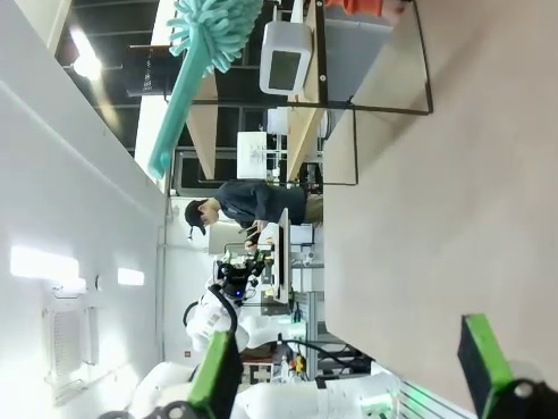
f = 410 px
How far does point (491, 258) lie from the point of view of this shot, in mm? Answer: 393 millimeters
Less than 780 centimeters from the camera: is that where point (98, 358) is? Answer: Yes
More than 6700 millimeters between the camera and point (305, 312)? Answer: No
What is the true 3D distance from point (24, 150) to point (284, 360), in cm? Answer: 263.4 centimeters
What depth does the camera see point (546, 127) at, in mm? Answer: 303 millimeters
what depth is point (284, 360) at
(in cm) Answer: 334.7 centimeters
